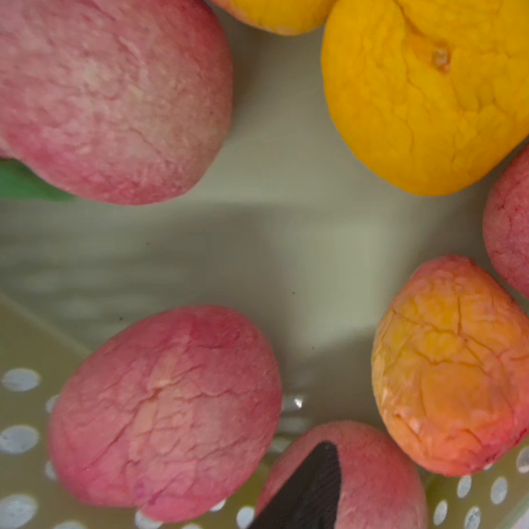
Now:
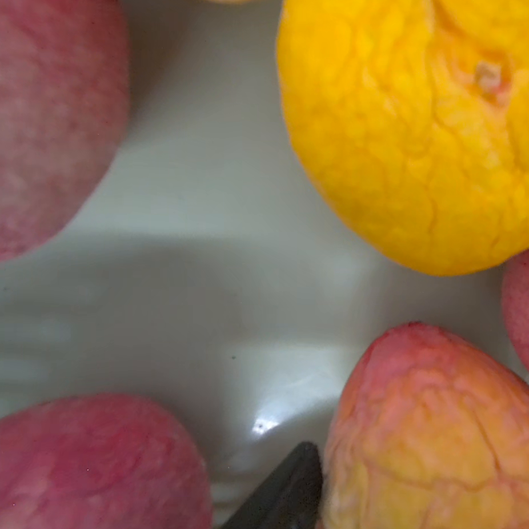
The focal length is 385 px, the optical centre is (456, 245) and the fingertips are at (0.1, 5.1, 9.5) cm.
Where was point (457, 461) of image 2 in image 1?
[435, 312]
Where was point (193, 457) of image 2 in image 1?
[270, 350]
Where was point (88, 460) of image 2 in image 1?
[210, 329]
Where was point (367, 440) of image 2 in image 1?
[396, 300]
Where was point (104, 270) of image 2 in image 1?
[209, 228]
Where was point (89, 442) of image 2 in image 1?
[209, 320]
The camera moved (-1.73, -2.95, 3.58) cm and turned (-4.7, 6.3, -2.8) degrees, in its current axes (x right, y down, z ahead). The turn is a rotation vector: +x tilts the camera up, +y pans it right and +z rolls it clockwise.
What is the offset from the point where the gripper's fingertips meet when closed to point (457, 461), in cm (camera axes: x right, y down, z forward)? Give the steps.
Match in image 1: (435, 312)
Lens distortion: small
Corrected for the turn = (435, 312) rotated by (4.7, -6.3, 2.8) degrees = (390, 278)
Disparity in y = 278 − 461 = -183 px
Pixels from centre = 278 − 245 = 33 px
Depth = (focal length × move down − pixels from centre × move ahead) / disparity = (385 × (-2.95) − 33 × 3.58) / (-183) = (-1135.75 − 118.14) / (-183) = -1253.89 / (-183) = 6.9 cm
Right of the camera ≈ 0.0 cm
Down from the camera ≈ 3.6 cm
Offset = (right, down, depth) − fingertips = (0.0, 3.6, 6.9) − (0.1, 5.1, 9.5) = (-0.1, -1.5, -2.6) cm
Between the fingers? no
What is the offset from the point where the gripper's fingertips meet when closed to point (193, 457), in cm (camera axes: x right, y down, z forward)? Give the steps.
Match in image 1: (270, 350)
Lens distortion: small
Corrected for the turn = (270, 350) rotated by (4.7, -6.3, 2.8) degrees = (214, 312)
Disparity in y = 312 − 457 = -145 px
Pixels from centre = 312 − 245 = 67 px
Depth = (focal length × move down − pixels from centre × move ahead) / disparity = (385 × (-2.95) − 67 × 3.58) / (-145) = (-1135.75 − 239.86) / (-145) = -1375.61 / (-145) = 9.5 cm
Right of the camera ≈ -6.5 cm
Down from the camera ≈ 4.9 cm
Offset = (right, down, depth) − fingertips = (-6.5, 4.9, 9.5) − (0.1, 5.1, 9.5) = (-6.6, -0.2, 0.0) cm
Between the fingers? no
